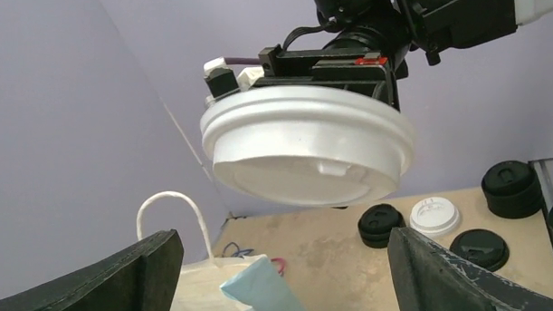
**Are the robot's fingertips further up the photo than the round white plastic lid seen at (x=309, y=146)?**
no

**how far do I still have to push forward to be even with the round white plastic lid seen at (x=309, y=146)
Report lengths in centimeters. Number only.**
1.2

